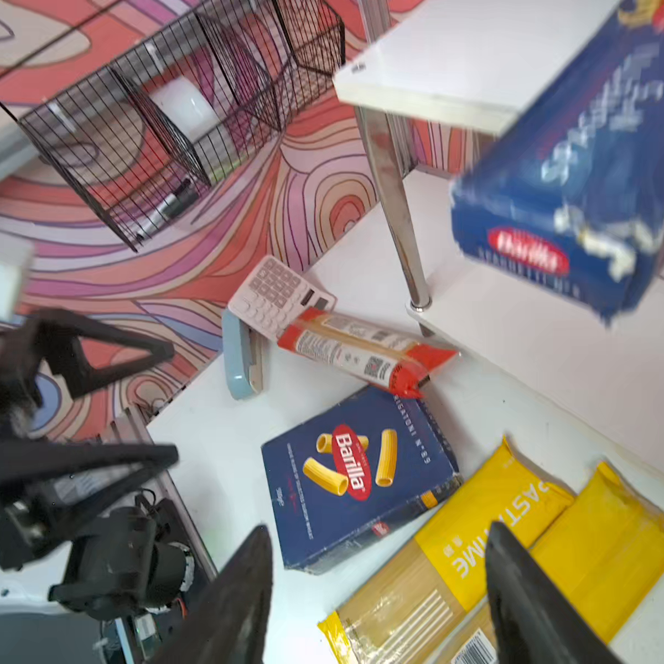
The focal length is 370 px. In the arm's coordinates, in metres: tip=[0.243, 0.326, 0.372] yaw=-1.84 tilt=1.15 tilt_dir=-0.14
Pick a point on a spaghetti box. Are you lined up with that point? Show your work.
Spaghetti box: pixel (362, 466)
Going straight down, the gripper lands at: (468, 612)
Error right in the image ~ -0.093 m
Error up in the image ~ 0.124 m
Image right, in the arm's axes = (cos(yaw), sin(yaw)) = (cos(-1.84), sin(-1.84)) = (-0.266, -0.964)
Image up, in the arm's axes = (-sin(yaw), cos(yaw)) = (0.964, -0.266)
Move = error right * image right + error up * image up = -0.093 * (-0.266, -0.964) + 0.124 * (0.964, -0.266) = (0.144, 0.057) m
Goal = tip + move = (0.243, 0.326) + (0.144, 0.057) = (0.387, 0.383) m
Distance to move = sqrt(0.144**2 + 0.057**2) = 0.155 m
Lined up (within 0.02 m)? 0.155 >= 0.02, so no
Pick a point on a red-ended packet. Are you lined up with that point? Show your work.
Red-ended packet: pixel (391, 358)
Going straight down, the gripper lands at: (468, 612)
Error right in the image ~ -0.052 m
Error up in the image ~ 0.243 m
Image right, in the arm's axes = (cos(yaw), sin(yaw)) = (cos(-1.84), sin(-1.84)) = (-0.266, -0.964)
Image up, in the arm's axes = (-sin(yaw), cos(yaw)) = (0.964, -0.266)
Move = error right * image right + error up * image up = -0.052 * (-0.266, -0.964) + 0.243 * (0.964, -0.266) = (0.248, -0.015) m
Goal = tip + move = (0.243, 0.326) + (0.248, -0.015) = (0.491, 0.311) m
Distance to move = sqrt(0.248**2 + (-0.015)**2) = 0.248 m
Lined up (within 0.02 m)? 0.248 >= 0.02, so no
